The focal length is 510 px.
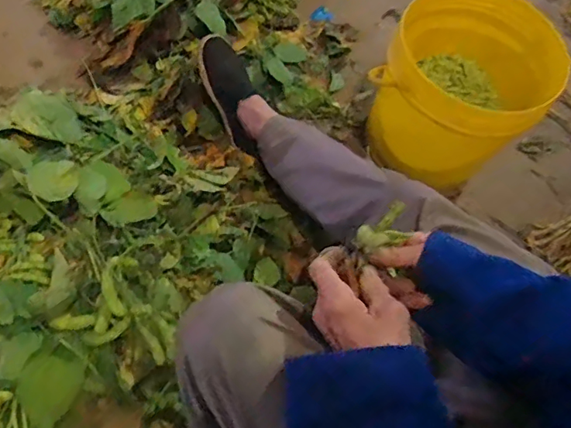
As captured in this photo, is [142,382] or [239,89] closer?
[142,382]

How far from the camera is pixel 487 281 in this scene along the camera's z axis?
466 millimetres

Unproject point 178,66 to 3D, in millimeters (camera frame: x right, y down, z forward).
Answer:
(-207, -285, 971)

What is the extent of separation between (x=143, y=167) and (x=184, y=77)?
0.234m

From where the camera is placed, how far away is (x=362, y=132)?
98.9 centimetres

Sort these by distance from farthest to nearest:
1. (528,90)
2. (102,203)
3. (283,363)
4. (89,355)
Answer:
(528,90), (102,203), (89,355), (283,363)

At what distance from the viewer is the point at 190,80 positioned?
960 millimetres

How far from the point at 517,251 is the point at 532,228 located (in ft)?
1.278

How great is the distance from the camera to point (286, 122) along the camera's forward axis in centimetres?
83.8

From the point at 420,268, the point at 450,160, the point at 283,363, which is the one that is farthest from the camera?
the point at 450,160

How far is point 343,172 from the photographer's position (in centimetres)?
72.0

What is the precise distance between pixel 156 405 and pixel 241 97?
1.674 ft

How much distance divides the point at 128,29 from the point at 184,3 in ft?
0.425

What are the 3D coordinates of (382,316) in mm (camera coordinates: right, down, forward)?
(76, 81, 418)

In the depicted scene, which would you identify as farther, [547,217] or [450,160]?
[547,217]

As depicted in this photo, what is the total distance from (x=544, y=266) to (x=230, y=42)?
68.5cm

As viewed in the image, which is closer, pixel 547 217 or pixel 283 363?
pixel 283 363

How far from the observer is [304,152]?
0.787 meters

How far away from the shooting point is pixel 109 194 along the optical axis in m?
0.693

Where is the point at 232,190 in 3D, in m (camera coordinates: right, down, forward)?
(-0.093, -0.043, 0.896)

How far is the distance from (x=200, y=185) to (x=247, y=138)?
0.191 m

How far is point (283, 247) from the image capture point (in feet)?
2.833

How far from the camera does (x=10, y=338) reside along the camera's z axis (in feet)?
1.831
